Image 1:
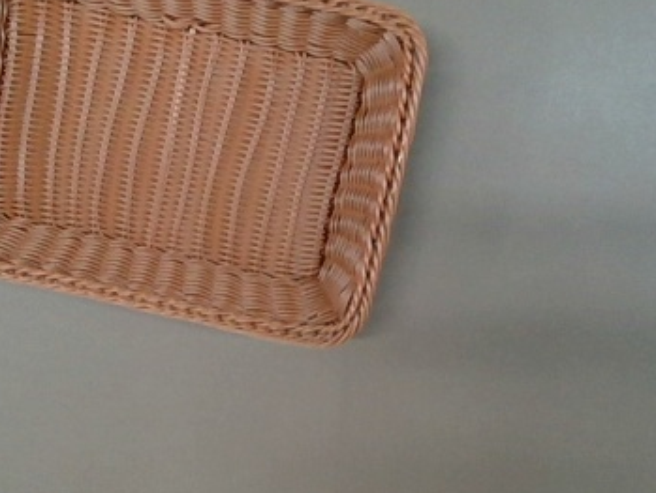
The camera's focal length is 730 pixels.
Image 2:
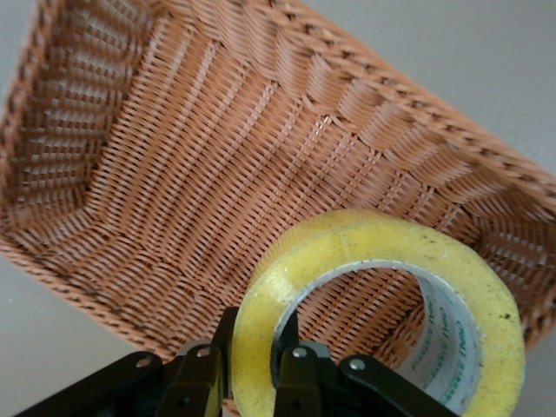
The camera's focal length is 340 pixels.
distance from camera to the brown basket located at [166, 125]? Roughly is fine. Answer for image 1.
The depth is 56 centimetres.
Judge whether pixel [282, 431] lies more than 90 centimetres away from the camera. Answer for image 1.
no
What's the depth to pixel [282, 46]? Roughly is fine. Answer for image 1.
The camera is 55 centimetres from pixel [282, 46].
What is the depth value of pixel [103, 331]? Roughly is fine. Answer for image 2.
That's 31 centimetres.
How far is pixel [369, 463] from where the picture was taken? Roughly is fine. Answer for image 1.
It's roughly 61 centimetres from the lens.
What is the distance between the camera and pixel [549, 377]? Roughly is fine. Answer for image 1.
Maybe 61 centimetres.
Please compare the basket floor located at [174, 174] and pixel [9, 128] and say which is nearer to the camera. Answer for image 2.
Looks like pixel [9, 128].
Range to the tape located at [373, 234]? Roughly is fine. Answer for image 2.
That's 12 centimetres.
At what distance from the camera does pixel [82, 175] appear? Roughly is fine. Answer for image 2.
Its depth is about 27 centimetres.
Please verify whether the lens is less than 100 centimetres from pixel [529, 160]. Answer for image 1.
yes
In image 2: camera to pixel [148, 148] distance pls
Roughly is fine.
Pixel [148, 148] sits about 26 centimetres away.
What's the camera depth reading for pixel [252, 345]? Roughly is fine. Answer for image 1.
About 59 centimetres.
